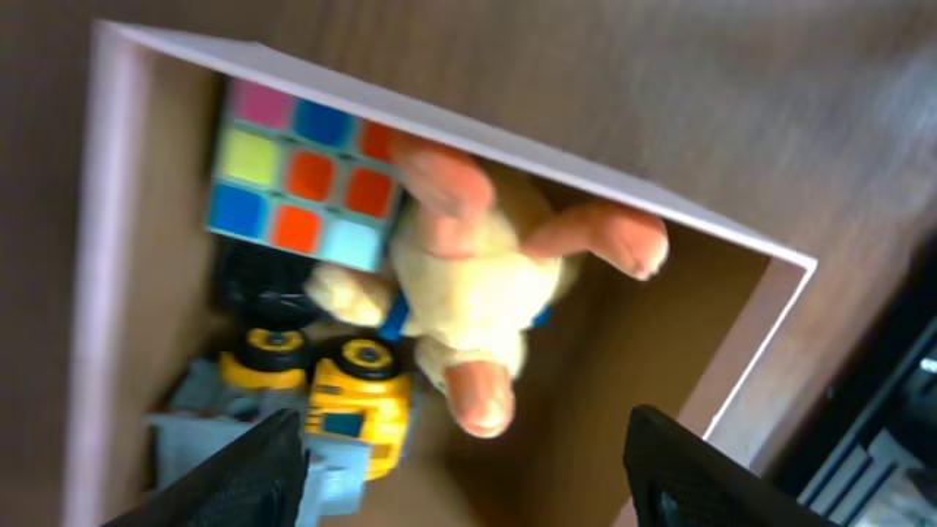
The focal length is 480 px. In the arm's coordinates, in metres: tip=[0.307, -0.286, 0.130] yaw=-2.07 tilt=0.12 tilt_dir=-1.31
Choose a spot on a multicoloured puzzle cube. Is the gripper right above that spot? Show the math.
Multicoloured puzzle cube: pixel (308, 192)
Spot straight below the gripper: (448, 294)
Error right in the image: about -0.045 m
Error up in the image: about 0.032 m
Image right, in the arm's axes = (cos(yaw), sin(yaw)) = (cos(-2.07), sin(-2.07)) = (-0.479, -0.878)
Image up, in the arm's axes = (-sin(yaw), cos(yaw)) = (0.878, -0.479)
Move = error right * image right + error up * image up = -0.045 * (-0.479, -0.878) + 0.032 * (0.878, -0.479) = (0.050, 0.024) m
Goal = tip + move = (0.307, -0.286) + (0.050, 0.024) = (0.357, -0.262) m
Length of the move = sqrt(0.050^2 + 0.024^2) = 0.055 m
Lined up (within 0.02 m)? 0.055 >= 0.02, so no
